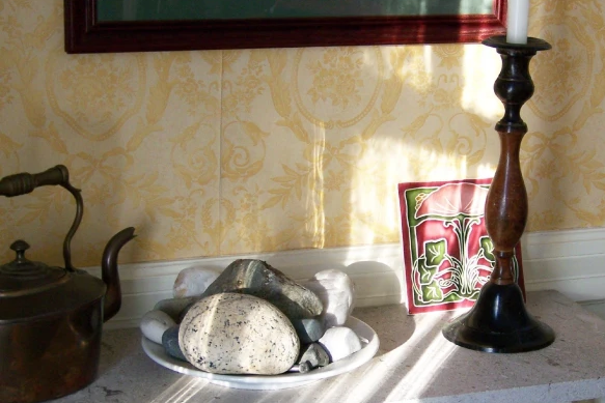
(1) At what distance from the camera does the pile of stones appear?
Solution: Approximately 5.2 feet.
(2) What distance separates the white ceramic plate from the camera?
Solution: 5.3 feet, roughly.
(3) Estimate the distance from the camera to the wooden candlestick.
Solution: It's 5.7 feet away.
(4) Need depth of the gray rock at pixel [267, 288] from the camera.
Solution: About 5.4 feet from the camera.
(5) What distance separates the white rock at pixel [238, 336] from the camera?
Solution: Maybe 5.2 feet.
